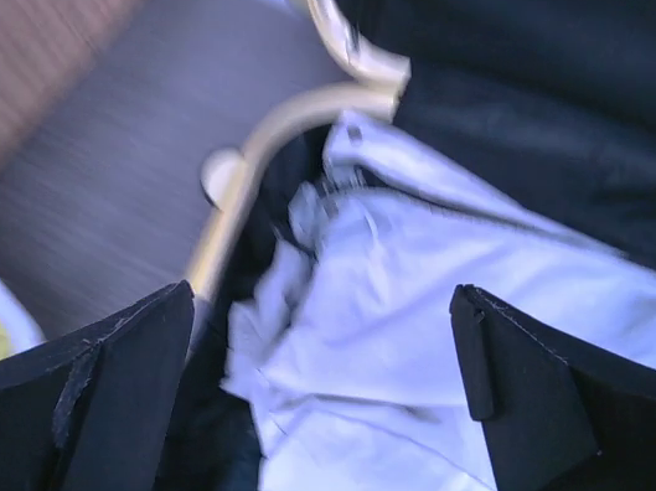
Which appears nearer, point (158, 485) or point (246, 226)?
point (158, 485)

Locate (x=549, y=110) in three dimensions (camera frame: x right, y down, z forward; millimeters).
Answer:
(159, -97, 344)

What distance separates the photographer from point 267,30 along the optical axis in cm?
51.6

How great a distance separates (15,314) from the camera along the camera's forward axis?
303mm

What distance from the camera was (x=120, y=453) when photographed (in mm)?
101

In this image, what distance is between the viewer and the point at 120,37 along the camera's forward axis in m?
0.51

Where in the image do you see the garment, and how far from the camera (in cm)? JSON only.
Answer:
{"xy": [428, 315], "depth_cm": 32.4}

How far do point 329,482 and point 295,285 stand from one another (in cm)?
13.6

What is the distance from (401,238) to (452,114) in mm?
101

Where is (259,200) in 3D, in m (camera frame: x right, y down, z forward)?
(-0.051, -0.034, 0.367)

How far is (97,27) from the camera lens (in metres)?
0.49

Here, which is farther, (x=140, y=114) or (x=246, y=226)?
(x=140, y=114)

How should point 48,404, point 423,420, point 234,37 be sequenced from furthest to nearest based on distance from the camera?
point 234,37 → point 423,420 → point 48,404

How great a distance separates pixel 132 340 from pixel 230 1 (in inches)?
20.27

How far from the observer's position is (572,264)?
1.156 ft

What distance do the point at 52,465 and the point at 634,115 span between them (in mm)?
374

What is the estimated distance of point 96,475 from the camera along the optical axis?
0.300ft

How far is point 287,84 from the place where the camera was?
1.621 feet
